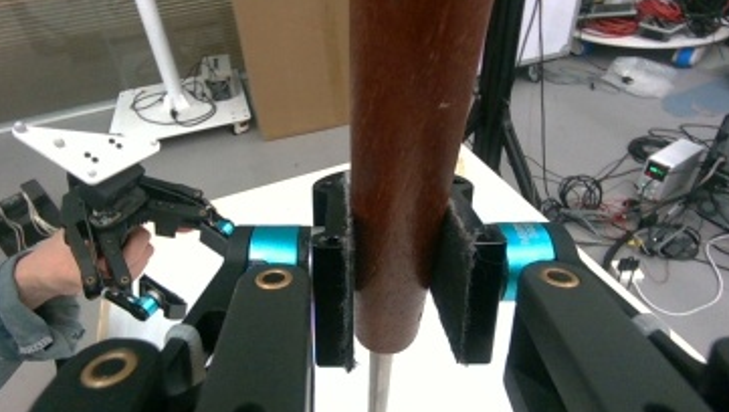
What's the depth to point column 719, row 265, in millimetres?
1373
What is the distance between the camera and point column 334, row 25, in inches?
72.2
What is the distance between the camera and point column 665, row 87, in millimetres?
2234
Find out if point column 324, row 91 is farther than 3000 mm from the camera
No.
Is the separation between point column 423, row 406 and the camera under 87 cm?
Yes.
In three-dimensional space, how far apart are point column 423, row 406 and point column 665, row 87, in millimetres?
2454
